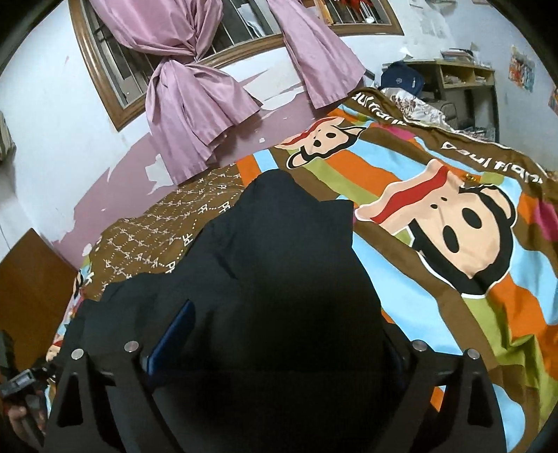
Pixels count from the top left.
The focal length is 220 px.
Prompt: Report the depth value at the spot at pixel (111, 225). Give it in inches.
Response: 29.3

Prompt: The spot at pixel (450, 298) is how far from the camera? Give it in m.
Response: 0.175

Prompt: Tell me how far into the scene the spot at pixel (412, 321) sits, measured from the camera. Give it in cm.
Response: 16.9

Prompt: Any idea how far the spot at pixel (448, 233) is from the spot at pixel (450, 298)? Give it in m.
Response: 0.141

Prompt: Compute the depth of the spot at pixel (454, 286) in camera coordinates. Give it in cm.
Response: 20.3

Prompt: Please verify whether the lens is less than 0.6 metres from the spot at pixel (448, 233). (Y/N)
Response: Y

